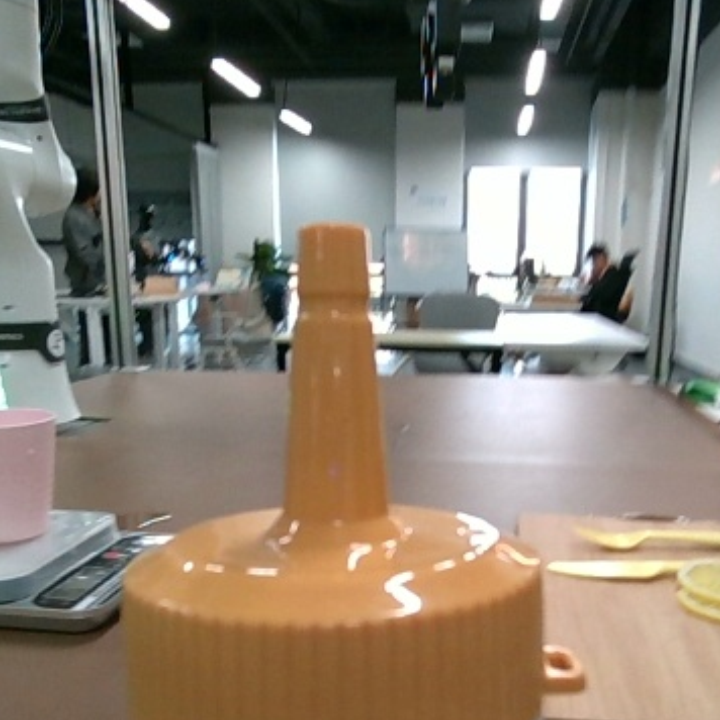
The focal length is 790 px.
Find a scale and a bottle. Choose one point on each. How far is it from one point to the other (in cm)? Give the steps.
Scale: pixel (57, 581), depth ≈ 51.4 cm
Bottle: pixel (340, 668), depth ≈ 7.9 cm
Difference across the image ≈ 23.9 cm
Depth difference = 51.4 − 7.9 = 43.5 cm
Distance = √(difference across the image² + depth difference²) = √(23.9² + 43.5²) = 49.6 cm
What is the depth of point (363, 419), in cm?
9.5
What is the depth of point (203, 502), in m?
0.770
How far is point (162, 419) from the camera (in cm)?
118.4
